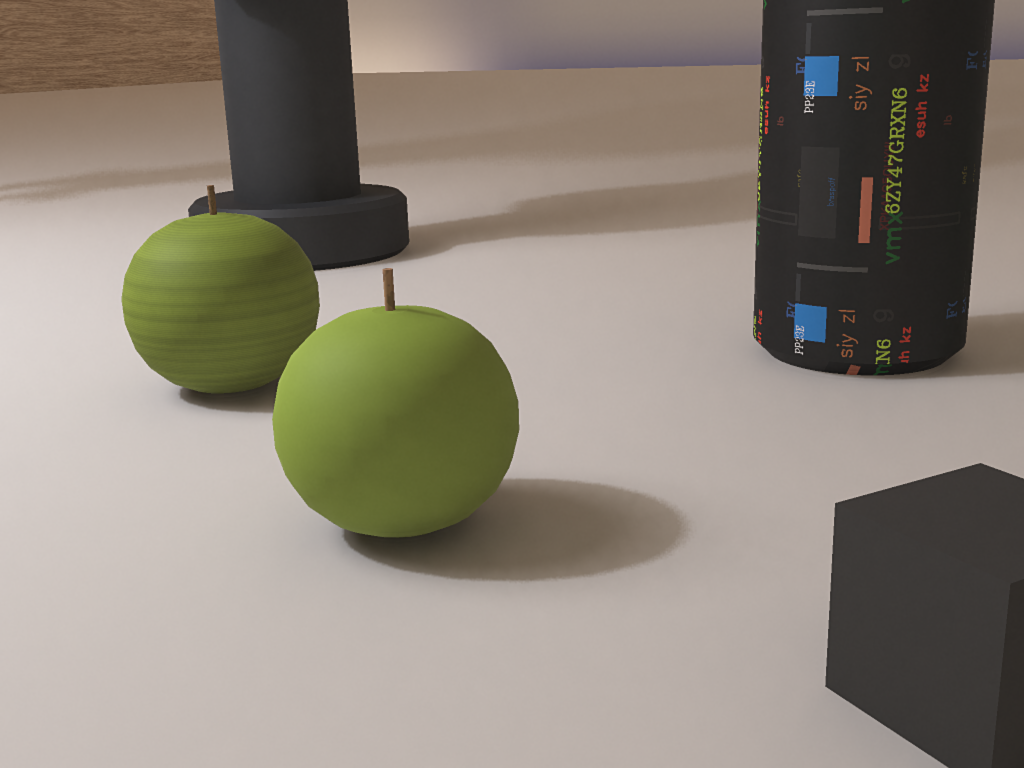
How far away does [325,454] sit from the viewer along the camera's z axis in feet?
0.856

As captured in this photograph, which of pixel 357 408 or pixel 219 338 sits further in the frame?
pixel 219 338

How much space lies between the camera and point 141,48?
4.690 m

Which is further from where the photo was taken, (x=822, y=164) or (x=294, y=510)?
(x=822, y=164)

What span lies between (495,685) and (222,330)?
7.90 inches

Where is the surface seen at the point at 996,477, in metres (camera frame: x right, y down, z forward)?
(0.091, 0.018, 0.214)

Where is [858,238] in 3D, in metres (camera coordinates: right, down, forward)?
(0.119, -0.050, 0.390)

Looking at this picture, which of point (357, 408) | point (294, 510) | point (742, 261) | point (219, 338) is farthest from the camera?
point (742, 261)

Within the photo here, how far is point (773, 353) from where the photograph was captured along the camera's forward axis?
428mm

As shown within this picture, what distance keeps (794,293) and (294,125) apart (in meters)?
0.336

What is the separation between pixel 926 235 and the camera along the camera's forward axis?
390 mm

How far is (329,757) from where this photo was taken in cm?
19.9

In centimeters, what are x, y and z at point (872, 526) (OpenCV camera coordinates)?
(6.2, 2.5, 19.7)

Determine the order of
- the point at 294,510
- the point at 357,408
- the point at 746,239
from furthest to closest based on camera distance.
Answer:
the point at 746,239, the point at 294,510, the point at 357,408

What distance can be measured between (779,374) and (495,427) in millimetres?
177

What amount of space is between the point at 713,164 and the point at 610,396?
0.754 m

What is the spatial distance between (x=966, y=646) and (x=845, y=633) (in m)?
0.028

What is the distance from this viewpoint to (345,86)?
651 millimetres

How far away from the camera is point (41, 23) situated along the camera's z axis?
13.946 ft

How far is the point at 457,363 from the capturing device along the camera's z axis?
0.871 ft

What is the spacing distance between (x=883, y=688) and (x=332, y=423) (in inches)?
5.09

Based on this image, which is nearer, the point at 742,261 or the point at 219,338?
the point at 219,338

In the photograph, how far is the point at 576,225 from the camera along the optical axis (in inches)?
30.04
